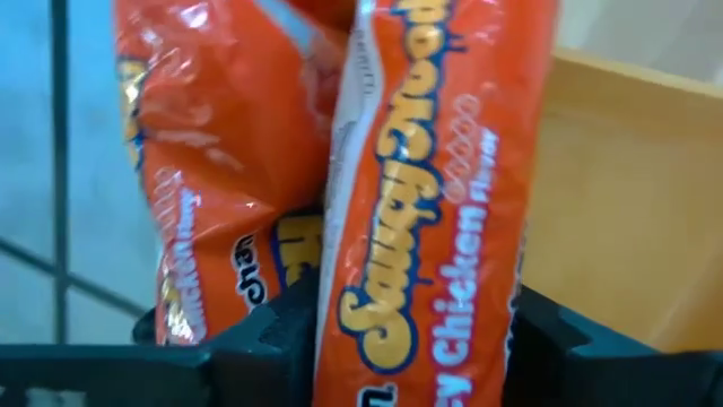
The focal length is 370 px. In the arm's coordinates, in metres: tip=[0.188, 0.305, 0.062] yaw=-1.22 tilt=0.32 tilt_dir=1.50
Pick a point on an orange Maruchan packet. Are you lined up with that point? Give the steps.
Orange Maruchan packet: at (445, 69)
Going straight down, the gripper lands at: (398, 271)
Gap right in the image ≈ 0.016 m
Gap up in the image ≈ 0.052 m
Image right, in the arm's axes = (cos(yaw), sin(yaw)) = (cos(-1.22), sin(-1.22)) = (0.344, -0.939)
Image up, in the arm's axes = (-sin(yaw), cos(yaw)) = (0.939, 0.344)
Move = gap right × image right + gap up × image up = 0.016 × (0.344, -0.939) + 0.052 × (0.939, 0.344) = (0.054, 0.003) m
Goal = tip + move = (0.188, 0.305) + (0.054, 0.003) = (0.242, 0.308) m
Length of the move = √(0.054² + 0.003²) = 0.054 m
Lined up (within 0.02 m)? 0.054 ≥ 0.02, so no
